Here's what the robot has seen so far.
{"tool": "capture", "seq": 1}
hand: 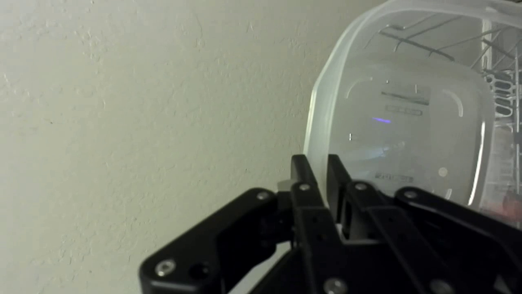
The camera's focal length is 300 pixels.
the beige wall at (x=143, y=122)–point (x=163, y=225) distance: 14 cm
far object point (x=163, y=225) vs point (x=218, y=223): Point (x=163, y=225)
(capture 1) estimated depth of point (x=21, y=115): 34 cm
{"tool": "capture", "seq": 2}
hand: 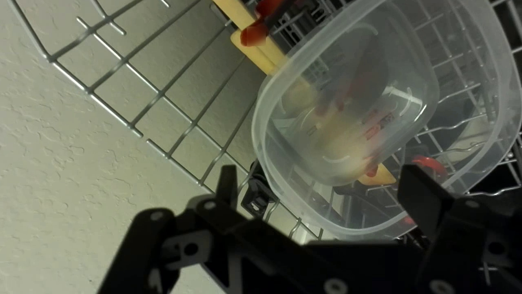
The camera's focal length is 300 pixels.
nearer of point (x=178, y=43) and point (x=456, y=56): Point (x=456, y=56)
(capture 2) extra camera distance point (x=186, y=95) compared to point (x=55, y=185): 12 cm
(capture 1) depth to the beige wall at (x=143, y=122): 40 cm
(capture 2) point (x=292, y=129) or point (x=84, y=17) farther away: Point (x=84, y=17)
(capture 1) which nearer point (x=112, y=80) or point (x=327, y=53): Point (x=112, y=80)
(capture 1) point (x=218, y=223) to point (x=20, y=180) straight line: 35 cm
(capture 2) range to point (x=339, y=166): 28 cm
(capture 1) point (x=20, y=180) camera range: 34 cm
